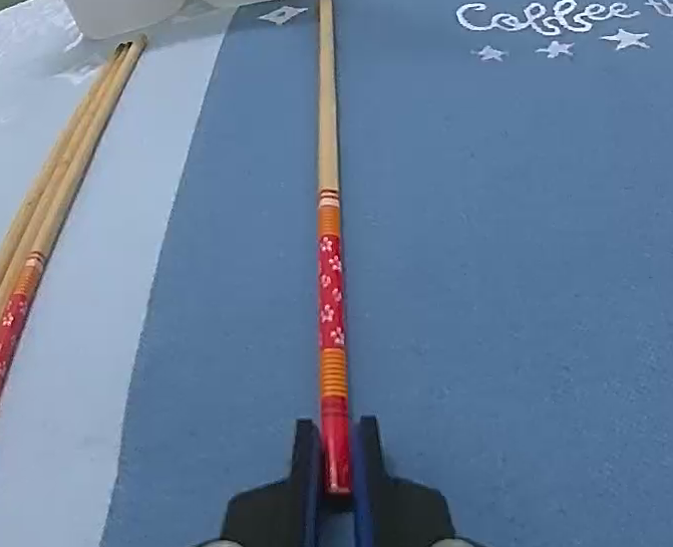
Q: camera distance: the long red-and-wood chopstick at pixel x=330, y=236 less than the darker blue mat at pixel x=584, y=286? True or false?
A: false
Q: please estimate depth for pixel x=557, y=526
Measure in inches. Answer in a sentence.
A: From where the picture was taken, pixel x=557, y=526 is about 4.2 inches away.
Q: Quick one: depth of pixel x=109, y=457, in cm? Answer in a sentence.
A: From where the picture was taken, pixel x=109, y=457 is about 13.6 centimetres away.
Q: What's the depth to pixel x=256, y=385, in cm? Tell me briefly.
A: The range from the camera to pixel x=256, y=385 is 14.2 centimetres.
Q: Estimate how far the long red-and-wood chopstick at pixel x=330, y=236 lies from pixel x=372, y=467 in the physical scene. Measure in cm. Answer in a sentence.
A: Measured point to point, pixel x=372, y=467 and the long red-and-wood chopstick at pixel x=330, y=236 are 7.9 centimetres apart.
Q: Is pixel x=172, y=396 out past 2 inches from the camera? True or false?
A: true
